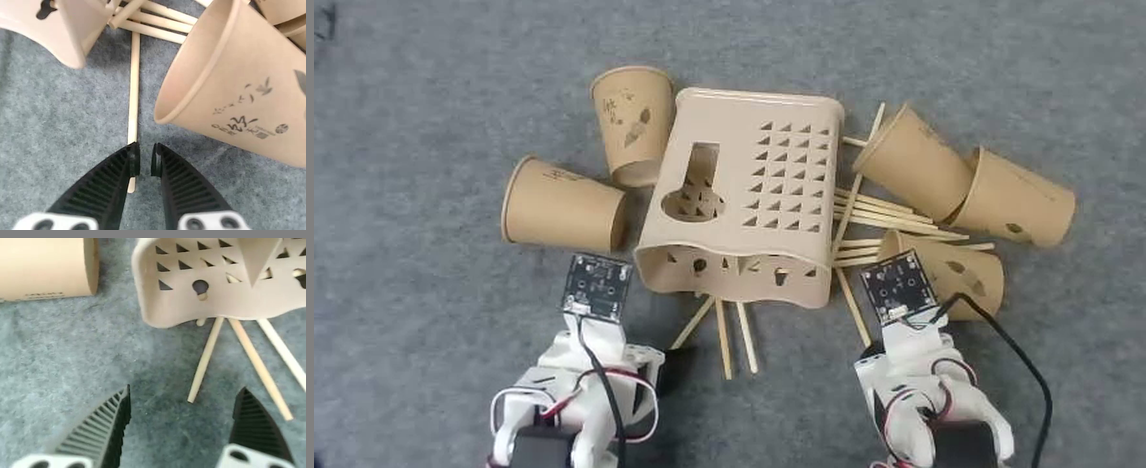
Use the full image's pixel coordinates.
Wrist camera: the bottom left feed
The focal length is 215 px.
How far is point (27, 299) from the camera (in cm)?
13.6
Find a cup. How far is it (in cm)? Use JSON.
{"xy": [47, 266], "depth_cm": 11.7}
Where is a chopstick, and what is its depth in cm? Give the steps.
Location: (206, 357)
Edges: (189, 402), (219, 317)
Size in the image = √((219 − 189)² + (402 − 317)²) = 90 px
Physical size ≈ 6.0 cm
Depth = focal length × physical size ÷ size in the image = 215 × 6.0 ÷ 90 = 14.3 cm
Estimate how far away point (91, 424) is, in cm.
9.2
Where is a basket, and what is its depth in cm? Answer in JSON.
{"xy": [229, 305], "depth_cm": 14.3}
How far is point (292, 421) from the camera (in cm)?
13.4
